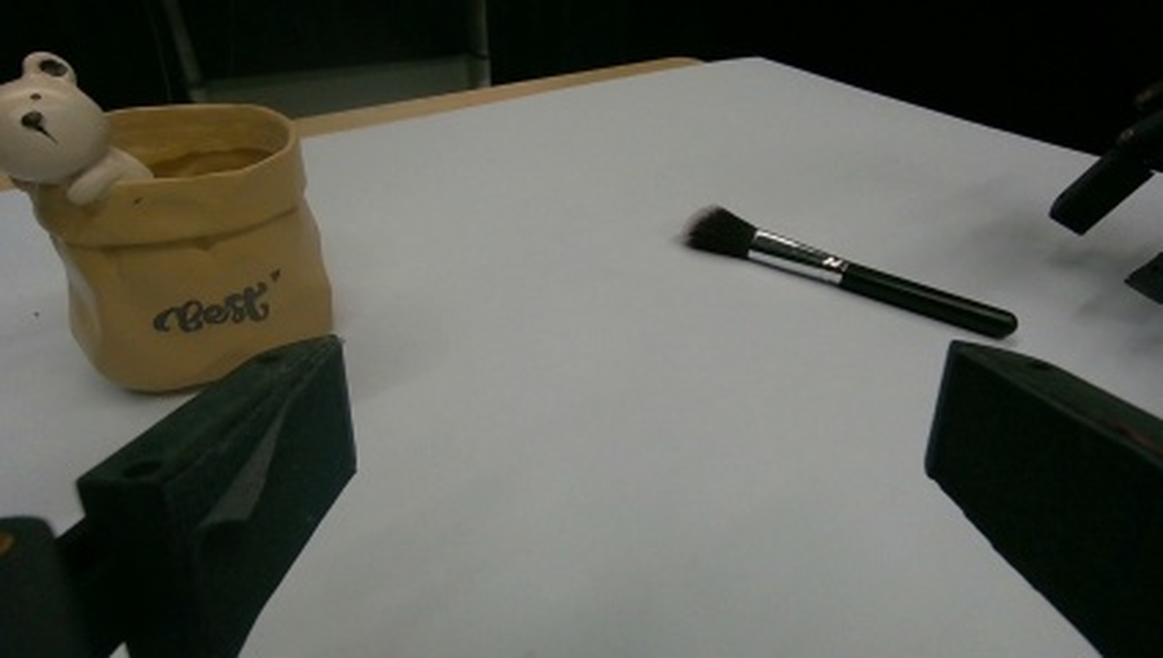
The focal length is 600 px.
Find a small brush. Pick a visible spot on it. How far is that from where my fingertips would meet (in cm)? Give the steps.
Where the fingertips would meet: at (633, 369), depth: about 11.4 cm
Small brush: at (720, 234), depth: about 29.9 cm
Forward = object depth - fingertip depth = 29.9 - 11.4 = 18.5 cm
Right of the fingertips: about 5.9 cm
Down from the fingertips: about -5.6 cm
Total distance = sqrt(forward^2 + right^2 + down^2) = sqrt(18.5^2 + 5.9^2 + (-5.6)^2) = 20.2 cm
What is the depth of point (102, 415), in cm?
19.7
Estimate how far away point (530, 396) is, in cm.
21.8
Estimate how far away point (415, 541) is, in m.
0.168
